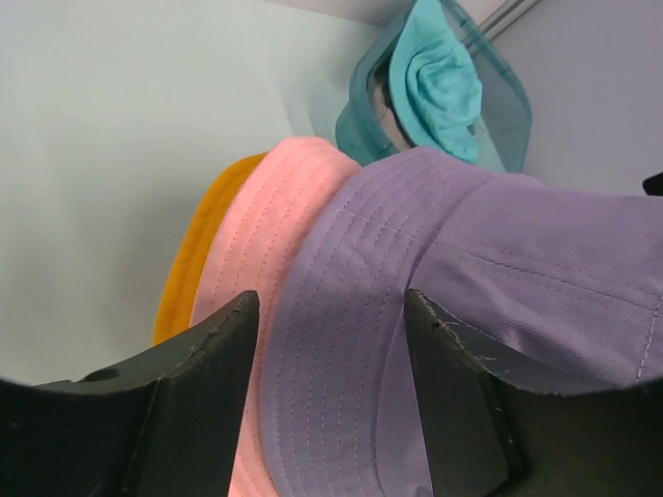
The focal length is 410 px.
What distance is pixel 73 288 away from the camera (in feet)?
0.909

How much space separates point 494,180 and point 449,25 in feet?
1.739

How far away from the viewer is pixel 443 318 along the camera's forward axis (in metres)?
0.112

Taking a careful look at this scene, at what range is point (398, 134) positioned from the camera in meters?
0.513

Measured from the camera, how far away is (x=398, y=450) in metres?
0.141

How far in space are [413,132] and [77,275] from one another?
1.320ft

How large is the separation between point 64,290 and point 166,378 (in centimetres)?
25.3

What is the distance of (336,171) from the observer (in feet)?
0.597

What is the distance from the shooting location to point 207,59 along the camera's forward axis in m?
0.404

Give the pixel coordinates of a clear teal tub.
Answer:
[515, 109]

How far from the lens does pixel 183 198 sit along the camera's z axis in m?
0.344

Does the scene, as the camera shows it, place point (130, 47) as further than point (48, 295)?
Yes

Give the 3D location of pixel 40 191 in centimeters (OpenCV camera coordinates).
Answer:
(-20.9, -4.3, 28.4)

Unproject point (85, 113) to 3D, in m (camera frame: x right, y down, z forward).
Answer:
(-0.199, -0.110, 0.319)

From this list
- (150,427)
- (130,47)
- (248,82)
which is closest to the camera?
(150,427)

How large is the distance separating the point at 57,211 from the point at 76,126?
0.241 feet

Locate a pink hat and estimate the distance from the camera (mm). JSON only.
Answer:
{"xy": [259, 259], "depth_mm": 162}

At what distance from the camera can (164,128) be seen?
1.159 feet

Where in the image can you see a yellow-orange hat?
(197, 249)

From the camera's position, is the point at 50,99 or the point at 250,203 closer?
the point at 250,203
